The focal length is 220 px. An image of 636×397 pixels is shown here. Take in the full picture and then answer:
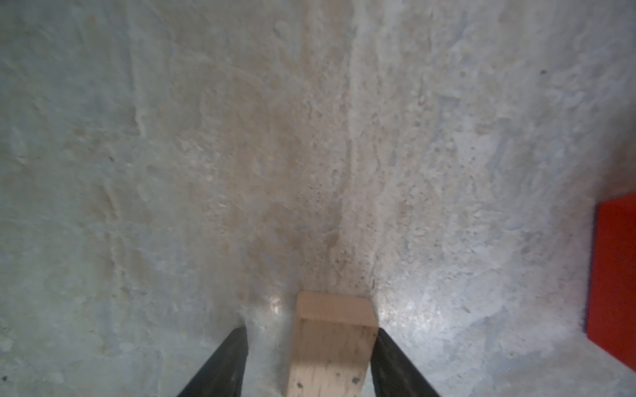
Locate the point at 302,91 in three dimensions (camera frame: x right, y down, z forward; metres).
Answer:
(-0.002, -0.036, 0.070)

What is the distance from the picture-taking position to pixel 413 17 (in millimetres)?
65

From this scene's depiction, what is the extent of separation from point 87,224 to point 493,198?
0.488ft

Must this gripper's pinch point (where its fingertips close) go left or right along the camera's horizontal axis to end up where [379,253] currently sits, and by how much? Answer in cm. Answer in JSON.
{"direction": "right", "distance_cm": 2.9}

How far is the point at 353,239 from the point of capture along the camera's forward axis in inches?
3.33

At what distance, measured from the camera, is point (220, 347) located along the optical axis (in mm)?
78

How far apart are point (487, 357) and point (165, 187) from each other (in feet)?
0.50

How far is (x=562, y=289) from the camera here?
91 mm

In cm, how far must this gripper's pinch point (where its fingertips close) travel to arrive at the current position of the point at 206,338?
4.3

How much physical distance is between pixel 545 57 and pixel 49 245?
0.18 metres

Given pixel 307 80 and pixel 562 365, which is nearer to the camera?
pixel 307 80

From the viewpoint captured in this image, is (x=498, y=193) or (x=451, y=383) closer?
(x=498, y=193)

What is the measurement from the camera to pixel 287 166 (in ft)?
0.25

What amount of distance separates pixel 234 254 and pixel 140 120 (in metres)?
0.05

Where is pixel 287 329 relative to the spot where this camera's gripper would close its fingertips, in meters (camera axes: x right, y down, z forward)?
(-0.008, -0.003, 0.002)

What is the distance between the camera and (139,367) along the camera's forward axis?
0.10 m

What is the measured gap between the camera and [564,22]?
66 millimetres

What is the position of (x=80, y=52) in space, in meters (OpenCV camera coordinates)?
(-0.068, -0.045, 0.067)

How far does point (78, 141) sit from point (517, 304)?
0.577ft

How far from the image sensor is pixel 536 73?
69 mm

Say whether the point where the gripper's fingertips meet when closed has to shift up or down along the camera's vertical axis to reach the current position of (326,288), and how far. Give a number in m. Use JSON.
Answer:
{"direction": "up", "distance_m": 0.021}

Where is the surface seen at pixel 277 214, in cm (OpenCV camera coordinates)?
(-1.1, 0.1, 8.2)

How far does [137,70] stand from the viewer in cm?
6.8

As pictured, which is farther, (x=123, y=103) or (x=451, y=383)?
(x=451, y=383)
